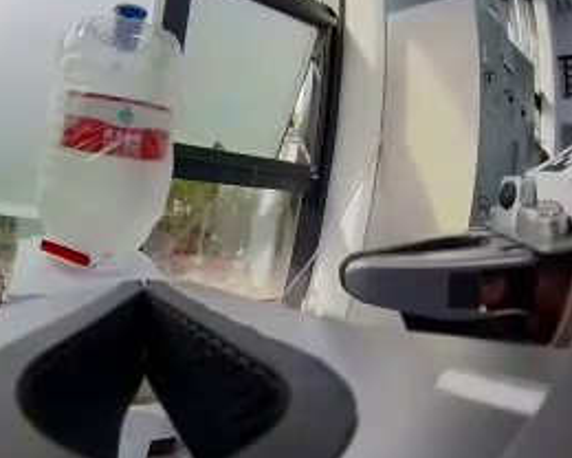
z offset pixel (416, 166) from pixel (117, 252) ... 0.86 m
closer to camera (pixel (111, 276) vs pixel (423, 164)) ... pixel (111, 276)
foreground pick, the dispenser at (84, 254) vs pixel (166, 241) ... the dispenser at (84, 254)
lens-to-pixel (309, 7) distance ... 1.48 m
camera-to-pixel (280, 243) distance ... 1.92 m
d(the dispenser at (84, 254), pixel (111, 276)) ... 0.07 m
